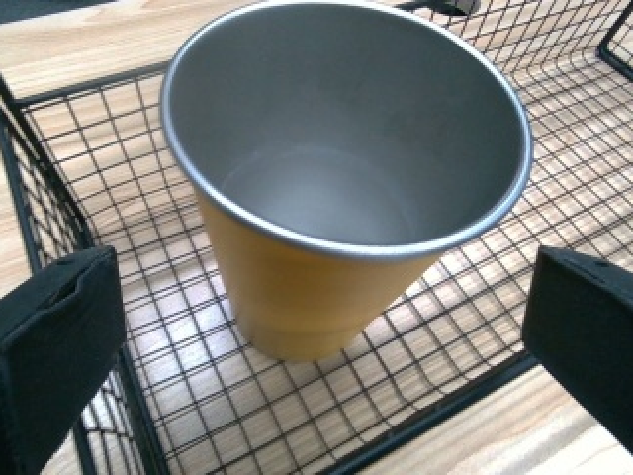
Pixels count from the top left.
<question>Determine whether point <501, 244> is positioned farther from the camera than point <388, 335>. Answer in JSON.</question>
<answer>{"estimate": true}</answer>
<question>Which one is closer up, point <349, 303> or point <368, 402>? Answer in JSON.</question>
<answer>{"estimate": "point <349, 303>"}</answer>
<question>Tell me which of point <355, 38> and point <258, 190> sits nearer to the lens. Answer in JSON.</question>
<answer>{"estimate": "point <355, 38>"}</answer>
